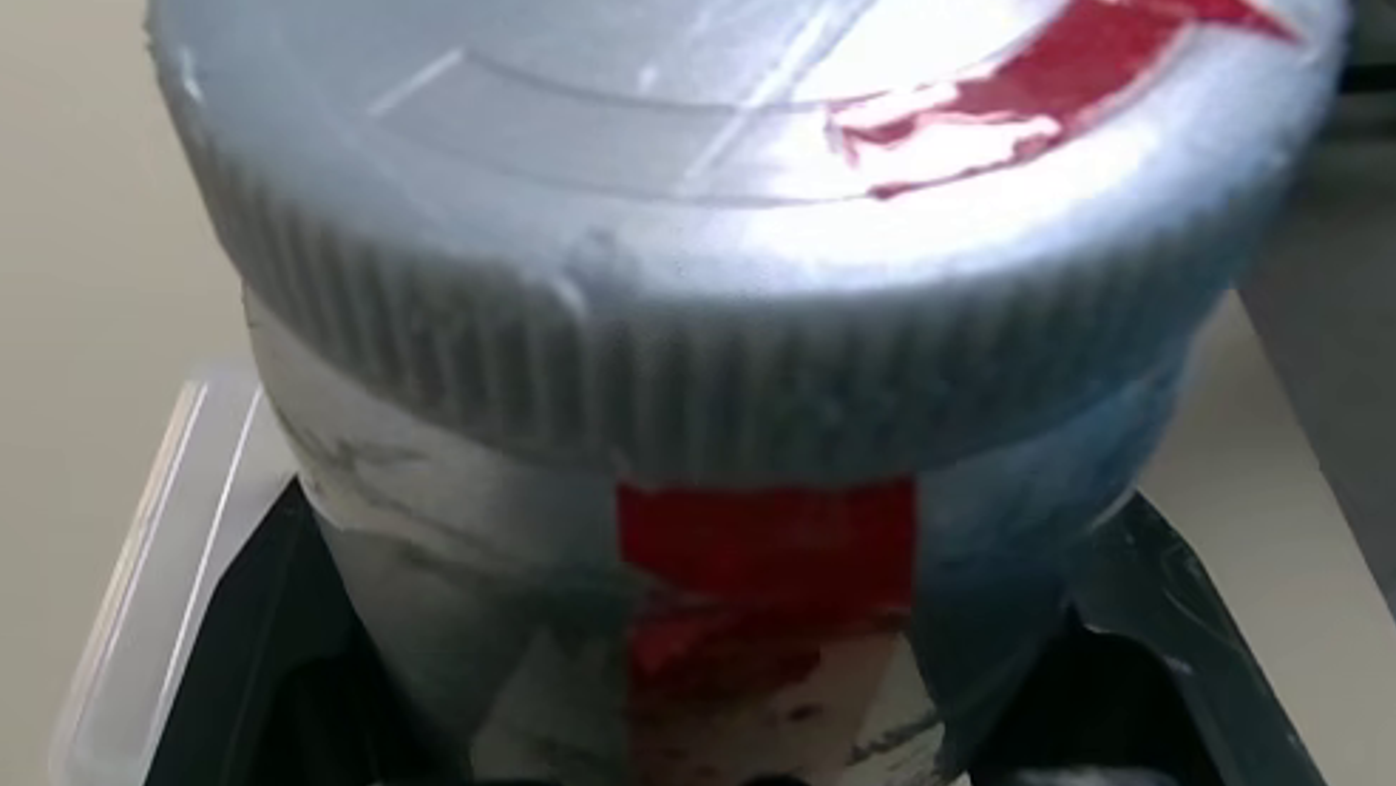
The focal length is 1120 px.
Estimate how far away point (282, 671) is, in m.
0.081
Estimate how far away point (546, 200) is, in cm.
5.0
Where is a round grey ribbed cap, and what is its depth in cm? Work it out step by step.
Location: (526, 9)
Opposite edges: (157, 56), (1326, 101)
Span in the image = √((1326 - 157)² + (101 - 56)²) = 1170 px
Real span ≈ 5.7 cm
Depth = focal length · real span / span in the image = 1120 · 5.7 / 1170 = 5.5 cm
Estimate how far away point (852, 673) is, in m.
0.068
